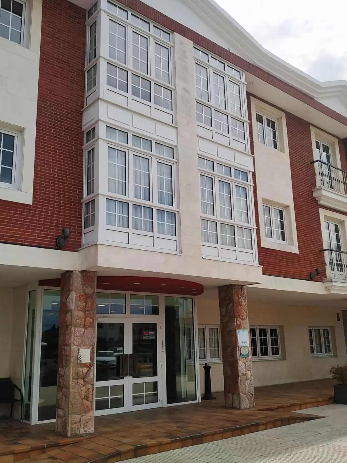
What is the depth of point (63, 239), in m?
8.305
